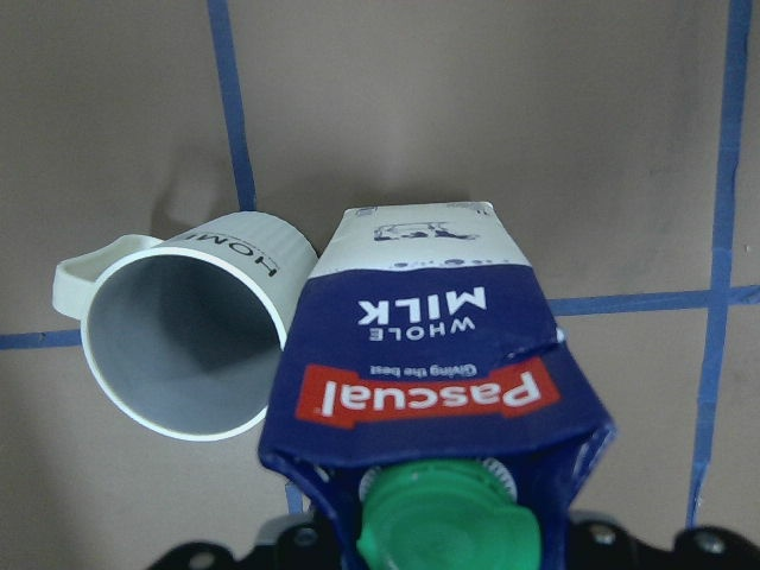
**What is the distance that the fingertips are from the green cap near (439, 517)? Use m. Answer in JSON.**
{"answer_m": 0.057}

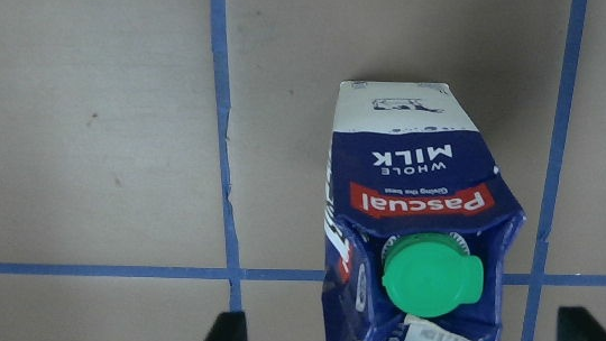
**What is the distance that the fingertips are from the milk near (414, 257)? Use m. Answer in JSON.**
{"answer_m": 0.029}

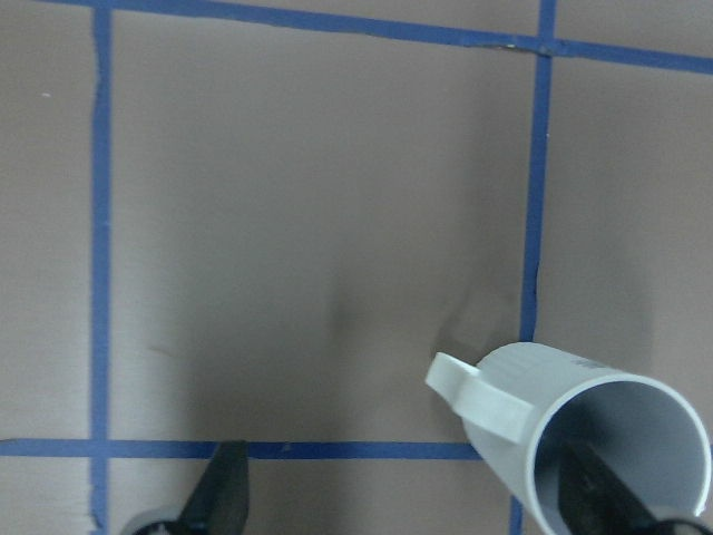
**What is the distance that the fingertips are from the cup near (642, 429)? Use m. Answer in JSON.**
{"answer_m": 0.153}

